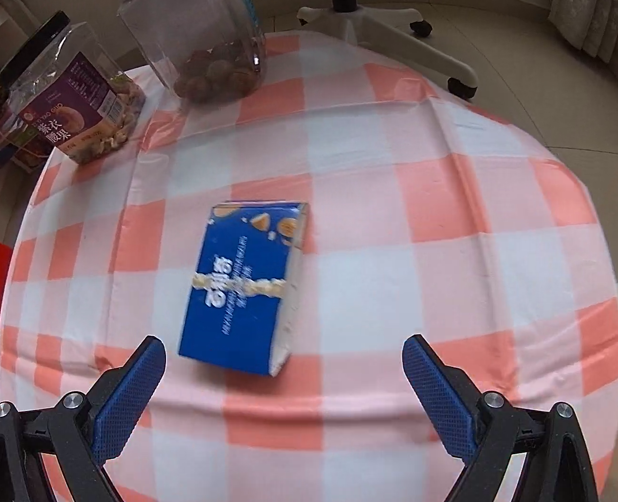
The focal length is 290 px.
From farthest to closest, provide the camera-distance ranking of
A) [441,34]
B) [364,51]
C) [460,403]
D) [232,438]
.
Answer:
[441,34]
[364,51]
[232,438]
[460,403]

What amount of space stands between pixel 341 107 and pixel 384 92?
3.8cm

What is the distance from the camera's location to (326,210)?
0.18m

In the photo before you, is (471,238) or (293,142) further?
(293,142)

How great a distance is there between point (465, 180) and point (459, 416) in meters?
0.14

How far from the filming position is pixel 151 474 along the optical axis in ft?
0.42

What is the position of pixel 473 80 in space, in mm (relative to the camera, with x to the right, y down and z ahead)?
(342, -345, 452)

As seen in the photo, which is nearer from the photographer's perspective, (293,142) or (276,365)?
(276,365)

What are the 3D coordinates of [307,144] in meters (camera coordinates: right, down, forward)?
(-0.001, -0.075, 0.197)

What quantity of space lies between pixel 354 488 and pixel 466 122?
246mm

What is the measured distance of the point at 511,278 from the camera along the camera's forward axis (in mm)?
139

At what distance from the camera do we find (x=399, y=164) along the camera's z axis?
0.18 metres

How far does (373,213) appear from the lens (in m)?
0.17

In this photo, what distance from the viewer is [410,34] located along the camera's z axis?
63.5 cm

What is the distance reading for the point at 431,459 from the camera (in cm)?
11.5

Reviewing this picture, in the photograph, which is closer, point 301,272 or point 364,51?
point 301,272

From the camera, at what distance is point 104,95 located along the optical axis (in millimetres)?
203

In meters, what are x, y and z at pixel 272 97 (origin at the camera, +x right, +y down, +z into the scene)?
(-0.028, -0.131, 0.223)

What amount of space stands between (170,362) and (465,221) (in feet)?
0.65

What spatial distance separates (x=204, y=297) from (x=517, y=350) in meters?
0.18

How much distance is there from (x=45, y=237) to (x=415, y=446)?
0.39 meters

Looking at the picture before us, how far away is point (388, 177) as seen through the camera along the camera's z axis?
17.7cm

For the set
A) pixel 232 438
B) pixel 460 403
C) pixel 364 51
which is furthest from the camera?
pixel 364 51
